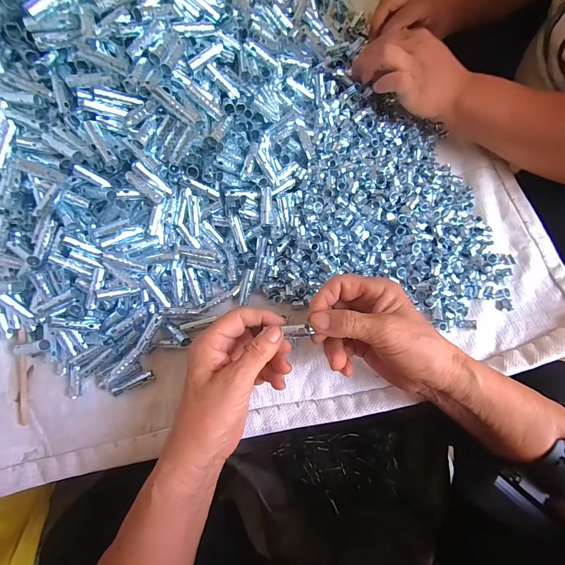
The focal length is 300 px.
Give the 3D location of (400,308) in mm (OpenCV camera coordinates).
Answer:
(92, 20, 237)

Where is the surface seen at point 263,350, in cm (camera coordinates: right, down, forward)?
(-1.5, 5.2, 23.4)

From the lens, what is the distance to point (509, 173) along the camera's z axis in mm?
385

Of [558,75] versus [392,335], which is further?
[558,75]

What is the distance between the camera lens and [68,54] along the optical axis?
261mm

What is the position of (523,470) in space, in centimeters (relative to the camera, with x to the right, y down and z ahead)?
(18.7, 14.6, 23.6)

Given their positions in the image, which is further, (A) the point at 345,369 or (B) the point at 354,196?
(B) the point at 354,196

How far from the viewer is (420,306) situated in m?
0.321

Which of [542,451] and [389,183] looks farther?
[389,183]

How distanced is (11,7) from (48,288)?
22.9 cm

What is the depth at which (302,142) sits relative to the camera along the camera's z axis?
1.091 ft

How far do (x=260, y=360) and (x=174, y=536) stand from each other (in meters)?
0.133

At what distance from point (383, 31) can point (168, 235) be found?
15.74 inches

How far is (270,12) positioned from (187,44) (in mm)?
125

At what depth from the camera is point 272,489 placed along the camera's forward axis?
41.8 centimetres

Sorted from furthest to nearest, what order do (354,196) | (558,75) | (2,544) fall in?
(2,544), (558,75), (354,196)

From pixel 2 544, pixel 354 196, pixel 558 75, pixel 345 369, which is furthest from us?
pixel 2 544

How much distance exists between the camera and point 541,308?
0.324 meters

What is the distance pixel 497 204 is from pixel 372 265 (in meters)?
0.190

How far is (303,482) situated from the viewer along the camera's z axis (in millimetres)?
569

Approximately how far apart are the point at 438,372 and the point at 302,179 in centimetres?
22.1

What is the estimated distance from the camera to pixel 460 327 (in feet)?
1.051

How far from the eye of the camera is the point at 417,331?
0.739 feet
